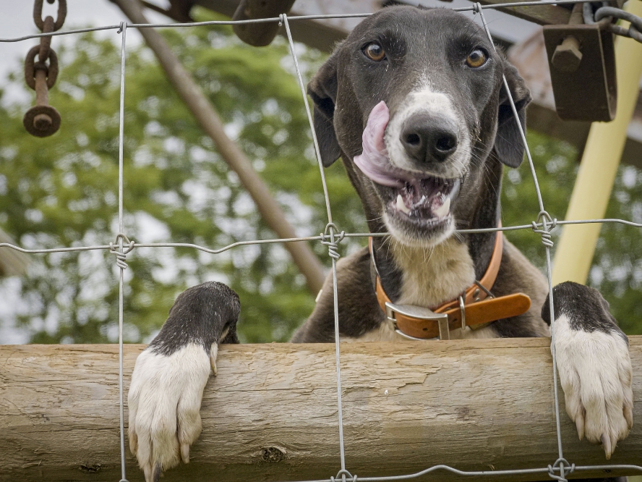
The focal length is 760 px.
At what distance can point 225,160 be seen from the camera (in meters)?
4.43

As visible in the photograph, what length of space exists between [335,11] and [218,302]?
1913mm

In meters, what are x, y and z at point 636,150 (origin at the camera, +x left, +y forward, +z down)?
(-1.84, 4.45, -0.53)

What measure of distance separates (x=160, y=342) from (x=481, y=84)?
1557 millimetres

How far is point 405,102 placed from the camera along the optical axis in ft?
7.82

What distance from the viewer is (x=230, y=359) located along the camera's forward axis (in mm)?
1948

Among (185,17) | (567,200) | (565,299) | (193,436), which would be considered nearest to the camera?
(193,436)

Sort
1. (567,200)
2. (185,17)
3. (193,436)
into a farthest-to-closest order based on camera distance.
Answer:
(567,200), (185,17), (193,436)

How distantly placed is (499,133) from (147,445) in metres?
2.08

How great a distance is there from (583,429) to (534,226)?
0.51 m

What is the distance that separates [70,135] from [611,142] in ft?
21.6

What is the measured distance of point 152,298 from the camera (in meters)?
8.46

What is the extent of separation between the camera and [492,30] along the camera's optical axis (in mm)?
3879

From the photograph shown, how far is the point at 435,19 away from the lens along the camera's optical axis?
9.44 ft

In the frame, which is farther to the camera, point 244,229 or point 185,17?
point 244,229

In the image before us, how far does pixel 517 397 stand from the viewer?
1824 millimetres

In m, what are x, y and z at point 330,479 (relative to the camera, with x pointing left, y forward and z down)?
(-0.02, 1.81, 0.57)

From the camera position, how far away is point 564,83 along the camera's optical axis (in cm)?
311

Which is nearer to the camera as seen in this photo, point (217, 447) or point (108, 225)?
point (217, 447)

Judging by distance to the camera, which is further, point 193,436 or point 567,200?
point 567,200

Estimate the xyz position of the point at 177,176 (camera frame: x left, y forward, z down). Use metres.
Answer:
(1.70, 9.00, -0.77)

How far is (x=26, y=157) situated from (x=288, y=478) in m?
7.85

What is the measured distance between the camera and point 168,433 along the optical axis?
1.80m
